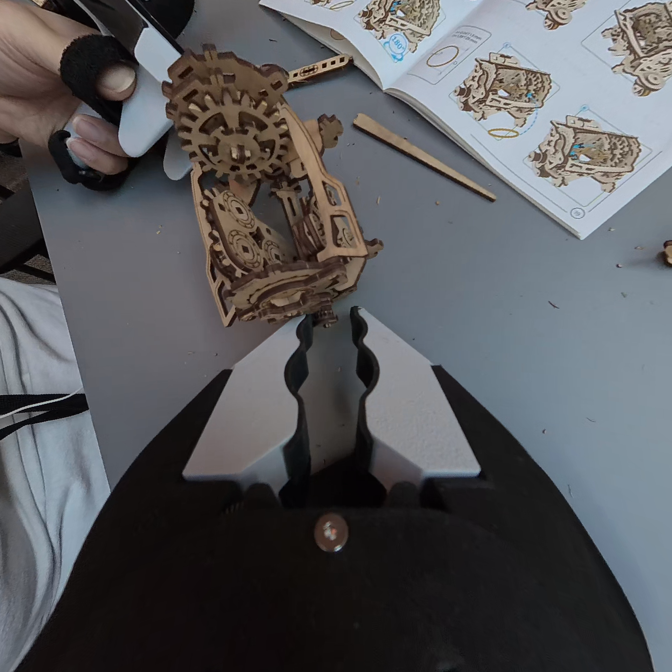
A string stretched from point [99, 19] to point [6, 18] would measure 51 mm.
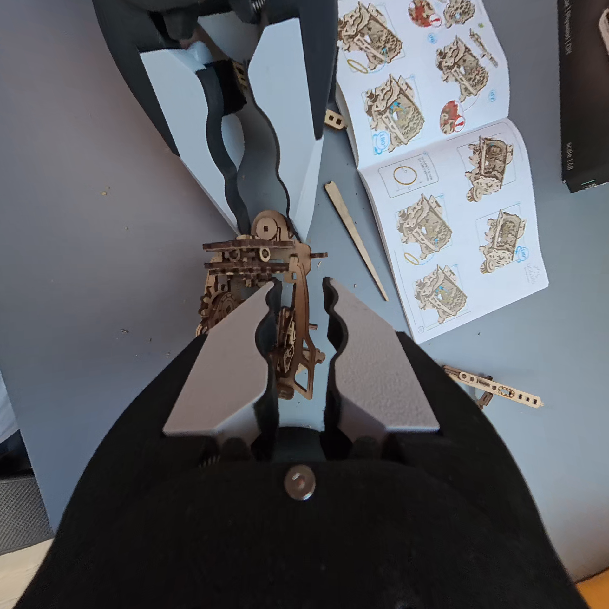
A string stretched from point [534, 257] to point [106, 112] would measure 356 mm.
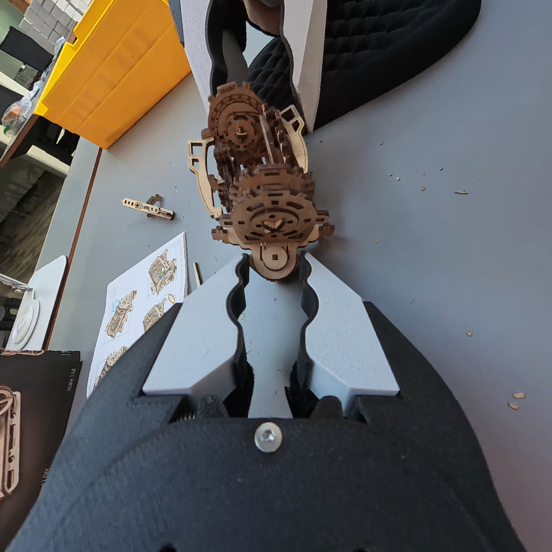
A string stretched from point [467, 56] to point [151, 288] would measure 304 mm.
